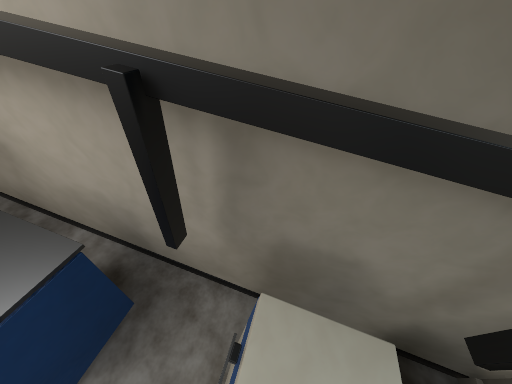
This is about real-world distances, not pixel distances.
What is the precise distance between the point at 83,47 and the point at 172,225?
1039 mm

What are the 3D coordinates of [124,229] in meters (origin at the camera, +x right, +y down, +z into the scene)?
(-2.033, 0.580, 2.925)

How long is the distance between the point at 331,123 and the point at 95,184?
2737mm

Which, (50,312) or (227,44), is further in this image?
(50,312)

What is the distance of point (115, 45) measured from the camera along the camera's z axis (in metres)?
0.753

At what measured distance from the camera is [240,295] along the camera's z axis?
3.058 metres

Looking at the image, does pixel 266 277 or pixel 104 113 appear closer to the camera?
pixel 104 113

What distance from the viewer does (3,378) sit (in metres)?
1.410

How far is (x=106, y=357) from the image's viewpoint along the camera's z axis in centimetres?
234.7

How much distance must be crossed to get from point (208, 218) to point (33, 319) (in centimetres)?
152.7

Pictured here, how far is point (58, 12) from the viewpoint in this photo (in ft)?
3.592

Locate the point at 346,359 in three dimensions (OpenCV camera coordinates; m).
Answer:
(0.473, 0.876, 0.989)

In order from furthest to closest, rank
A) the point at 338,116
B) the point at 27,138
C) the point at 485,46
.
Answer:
1. the point at 27,138
2. the point at 485,46
3. the point at 338,116

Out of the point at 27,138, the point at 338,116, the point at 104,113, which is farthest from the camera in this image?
the point at 27,138

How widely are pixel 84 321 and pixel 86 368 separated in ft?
2.608

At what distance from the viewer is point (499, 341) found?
1220 millimetres

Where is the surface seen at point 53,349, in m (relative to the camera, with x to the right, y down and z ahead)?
(-1.857, 1.444, 1.735)

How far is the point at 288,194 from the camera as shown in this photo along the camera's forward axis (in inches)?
57.35

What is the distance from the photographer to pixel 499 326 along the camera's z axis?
67.22 inches

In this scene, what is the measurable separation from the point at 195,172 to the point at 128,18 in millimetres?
983

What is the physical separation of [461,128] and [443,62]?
1.156ft

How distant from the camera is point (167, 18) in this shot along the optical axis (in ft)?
3.117

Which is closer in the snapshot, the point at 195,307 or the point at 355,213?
the point at 355,213
